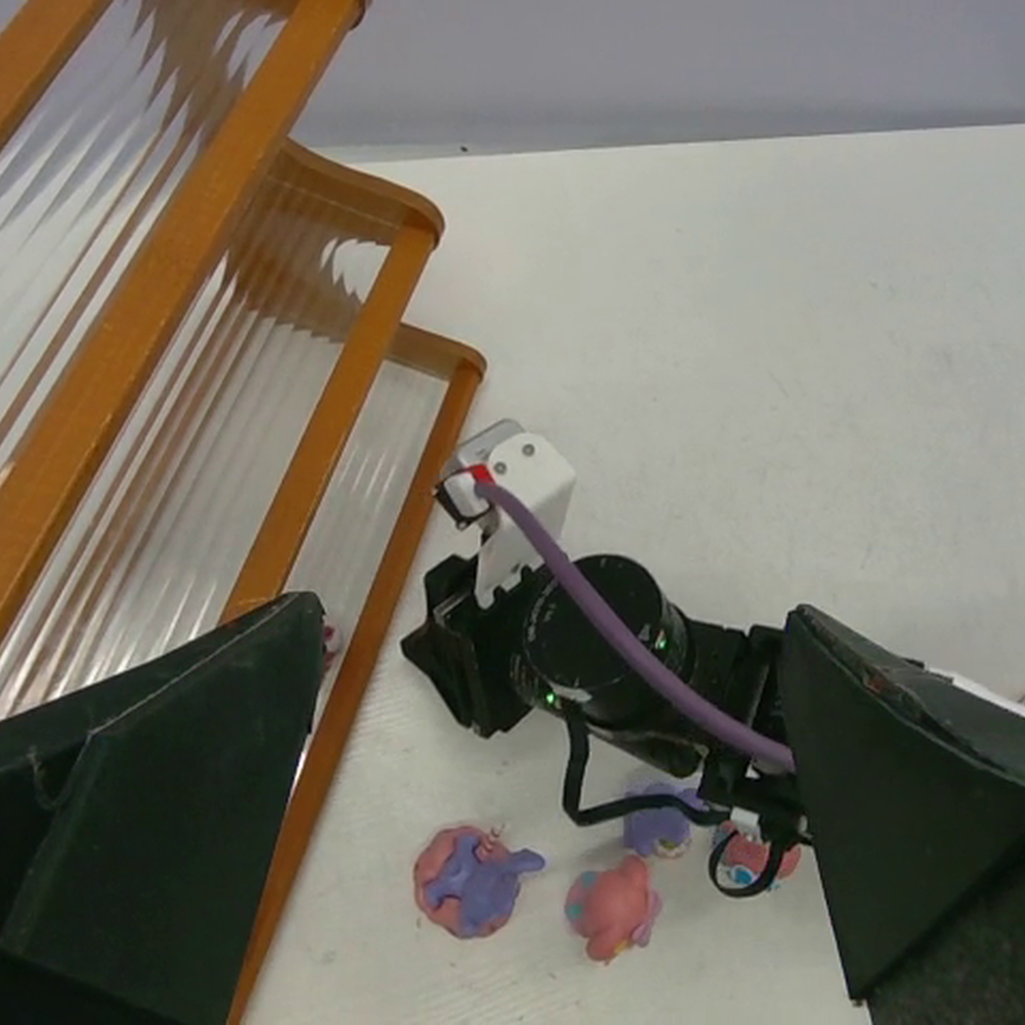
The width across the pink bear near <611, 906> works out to 5.0cm.
